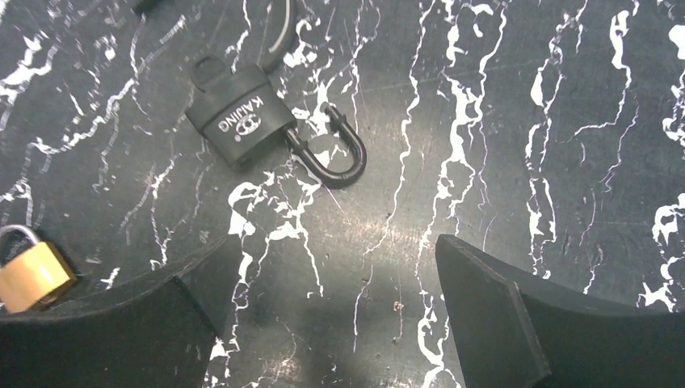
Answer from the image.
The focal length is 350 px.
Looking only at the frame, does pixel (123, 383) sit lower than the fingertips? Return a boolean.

True

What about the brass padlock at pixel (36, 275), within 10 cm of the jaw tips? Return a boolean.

False

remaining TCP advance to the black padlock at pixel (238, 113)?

0.100 m

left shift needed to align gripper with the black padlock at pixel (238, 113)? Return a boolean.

True

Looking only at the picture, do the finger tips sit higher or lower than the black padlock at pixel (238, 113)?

Lower

